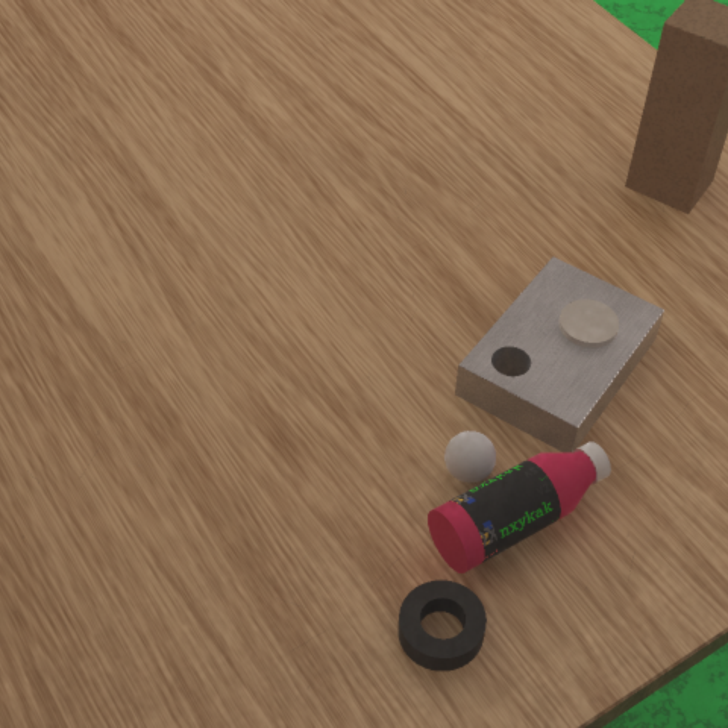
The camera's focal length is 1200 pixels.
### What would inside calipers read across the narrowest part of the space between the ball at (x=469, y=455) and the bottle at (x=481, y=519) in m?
About 0.01 m

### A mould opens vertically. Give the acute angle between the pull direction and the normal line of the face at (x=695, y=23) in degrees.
About 0 deg

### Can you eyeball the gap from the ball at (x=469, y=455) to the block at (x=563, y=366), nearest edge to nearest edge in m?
About 0.04 m

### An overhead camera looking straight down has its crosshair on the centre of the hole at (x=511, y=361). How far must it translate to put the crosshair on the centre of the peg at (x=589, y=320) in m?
About 0.08 m

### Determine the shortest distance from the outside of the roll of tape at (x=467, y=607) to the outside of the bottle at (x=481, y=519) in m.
About 0.01 m

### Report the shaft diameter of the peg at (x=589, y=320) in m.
About 0.05 m

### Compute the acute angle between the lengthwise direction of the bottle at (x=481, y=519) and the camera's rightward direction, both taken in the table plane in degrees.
About 32 deg

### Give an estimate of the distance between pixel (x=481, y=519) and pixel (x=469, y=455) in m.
About 0.07 m

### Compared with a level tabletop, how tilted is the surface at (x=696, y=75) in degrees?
About 90 deg

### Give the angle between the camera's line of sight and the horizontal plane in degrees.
About 49 deg

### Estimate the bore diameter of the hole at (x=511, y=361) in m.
About 0.03 m

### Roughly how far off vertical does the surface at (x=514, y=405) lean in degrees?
About 1 deg

